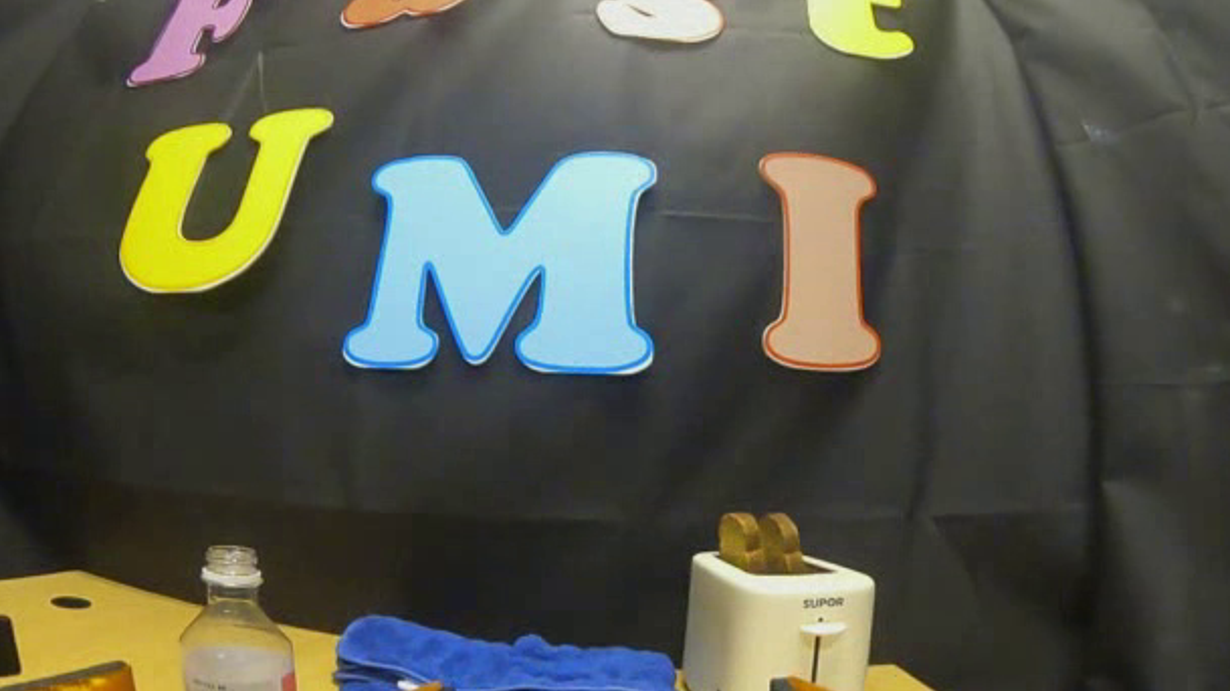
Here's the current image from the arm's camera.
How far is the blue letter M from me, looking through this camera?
Approximately 28.8 in
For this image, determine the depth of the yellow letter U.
Approximately 26.6 in
